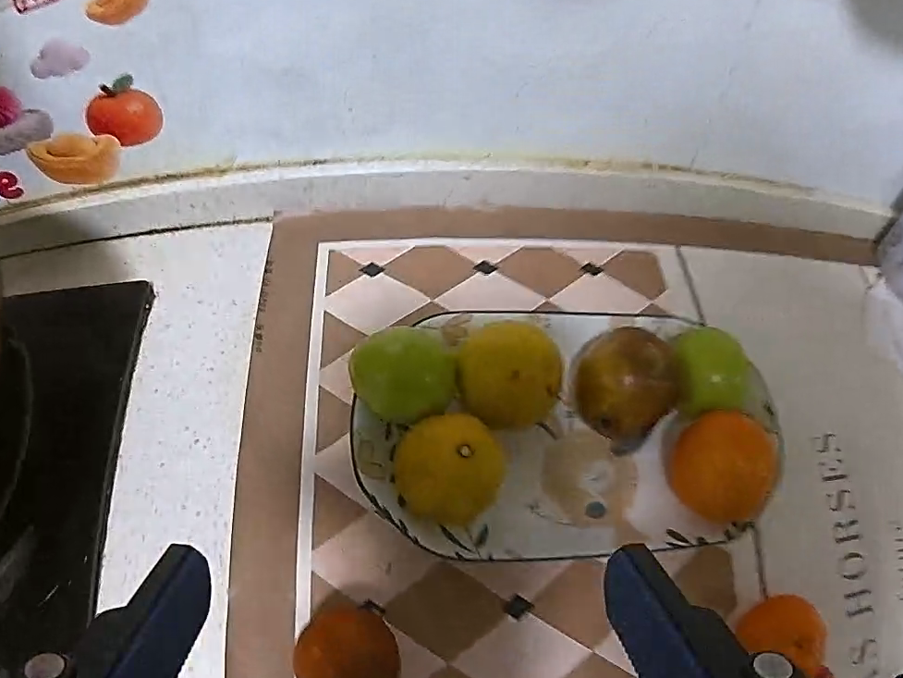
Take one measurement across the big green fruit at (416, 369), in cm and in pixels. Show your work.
Physical size ≈ 5.7 cm
Endpoints: (356, 393), (453, 355)
Size in pixels = sqrt((453 - 356)^2 + (393 - 355)^2) = 104 px
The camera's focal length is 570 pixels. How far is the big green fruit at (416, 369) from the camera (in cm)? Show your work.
Distance = focal length * physical size / size in pixels = 570 * 5.7 / 104 = 31.2 cm
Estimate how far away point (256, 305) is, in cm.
40.4
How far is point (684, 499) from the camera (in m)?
0.302
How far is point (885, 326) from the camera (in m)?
0.377
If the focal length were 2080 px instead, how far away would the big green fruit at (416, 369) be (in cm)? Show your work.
Distance = focal length * physical size / size in pixels = 2080 * 5.7 / 104 = 114.0 cm
